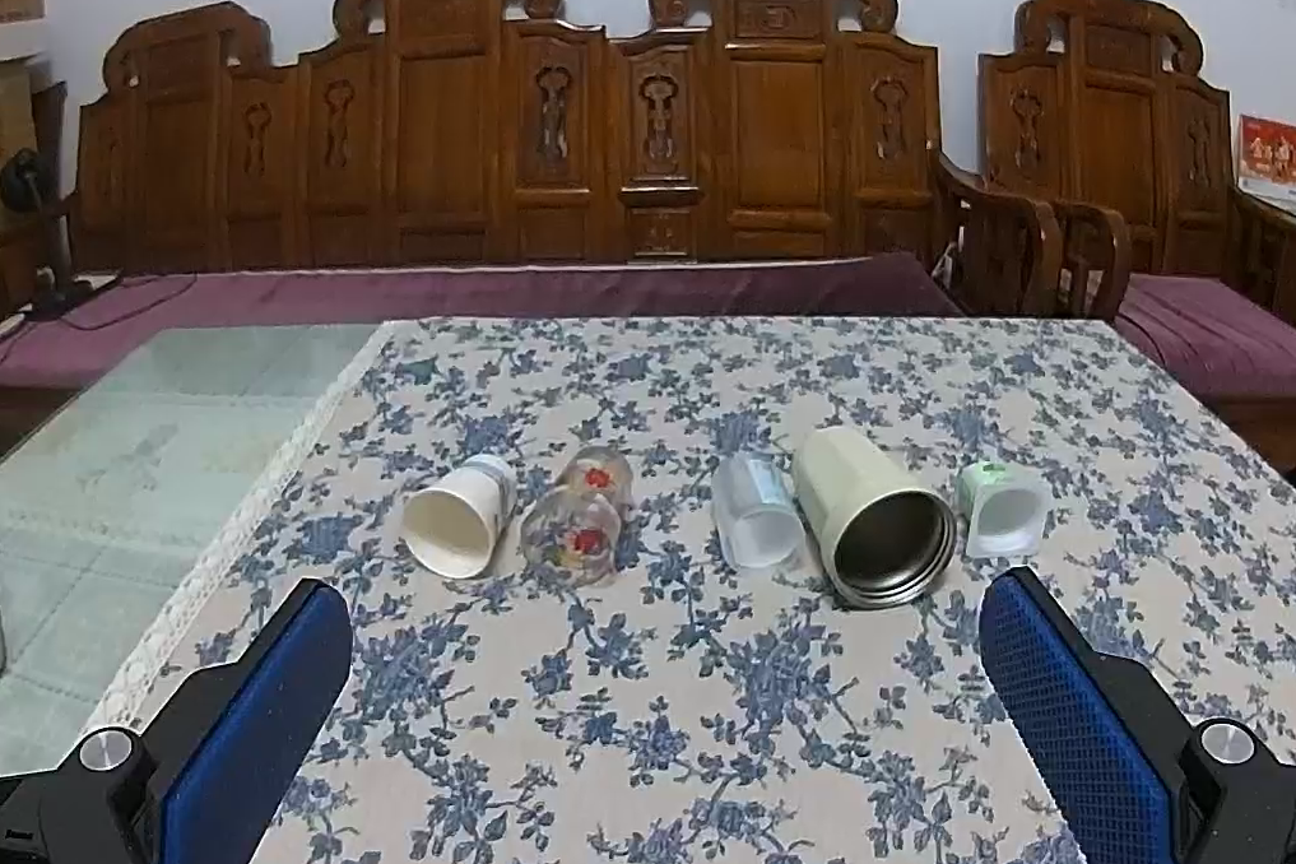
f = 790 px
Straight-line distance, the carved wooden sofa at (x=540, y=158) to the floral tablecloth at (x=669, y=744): 136.5 centimetres.
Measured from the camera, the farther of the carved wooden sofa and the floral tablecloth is the carved wooden sofa.
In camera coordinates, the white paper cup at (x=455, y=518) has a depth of 51.7 centimetres.
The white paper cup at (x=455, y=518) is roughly 7.0 centimetres across.
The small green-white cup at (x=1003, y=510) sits 53.8 centimetres from the camera.
